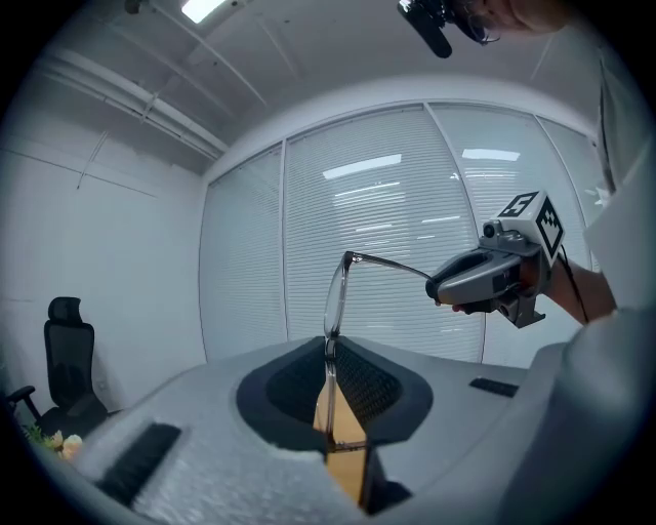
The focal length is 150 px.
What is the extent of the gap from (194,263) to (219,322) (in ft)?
2.349

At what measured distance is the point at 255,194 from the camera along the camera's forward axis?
110.5 cm

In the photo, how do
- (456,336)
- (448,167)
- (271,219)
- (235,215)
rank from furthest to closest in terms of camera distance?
(235,215) > (271,219) > (448,167) > (456,336)

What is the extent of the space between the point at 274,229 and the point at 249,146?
3.396ft

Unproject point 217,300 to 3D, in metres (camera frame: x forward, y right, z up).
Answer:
(1.152, -0.963, -0.355)

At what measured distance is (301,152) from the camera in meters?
1.005

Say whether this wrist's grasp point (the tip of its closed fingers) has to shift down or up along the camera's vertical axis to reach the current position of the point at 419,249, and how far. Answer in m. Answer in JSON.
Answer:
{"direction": "up", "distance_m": 0.105}

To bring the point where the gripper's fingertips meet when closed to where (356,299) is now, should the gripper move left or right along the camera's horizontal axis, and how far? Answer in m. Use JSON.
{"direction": "right", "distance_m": 0.133}

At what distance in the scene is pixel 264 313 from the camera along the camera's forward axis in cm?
95.6

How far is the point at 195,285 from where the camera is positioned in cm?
128.6

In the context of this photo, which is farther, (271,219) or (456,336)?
(271,219)

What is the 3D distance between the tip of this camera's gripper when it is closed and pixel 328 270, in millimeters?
734

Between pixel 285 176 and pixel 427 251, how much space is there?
1032mm

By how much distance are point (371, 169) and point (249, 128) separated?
5.021 feet

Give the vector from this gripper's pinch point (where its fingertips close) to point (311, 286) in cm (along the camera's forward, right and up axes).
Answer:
(76.0, -10.9, -9.8)

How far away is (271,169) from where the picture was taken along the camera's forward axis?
108.1 centimetres

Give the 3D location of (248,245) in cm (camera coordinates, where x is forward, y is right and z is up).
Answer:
(106.5, -59.3, 10.8)

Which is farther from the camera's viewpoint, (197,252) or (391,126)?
(197,252)

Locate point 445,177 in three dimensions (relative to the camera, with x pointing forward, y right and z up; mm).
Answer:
(671, 639, 452)

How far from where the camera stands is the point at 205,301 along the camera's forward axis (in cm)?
122.6

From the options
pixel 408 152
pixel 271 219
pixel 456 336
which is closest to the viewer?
pixel 456 336

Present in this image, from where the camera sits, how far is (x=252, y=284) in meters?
1.015

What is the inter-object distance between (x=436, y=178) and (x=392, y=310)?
2.447 ft

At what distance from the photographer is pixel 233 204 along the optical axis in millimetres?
1196

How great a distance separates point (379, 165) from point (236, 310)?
1.407 meters

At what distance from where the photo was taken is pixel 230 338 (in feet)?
3.495

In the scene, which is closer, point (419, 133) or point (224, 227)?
point (419, 133)
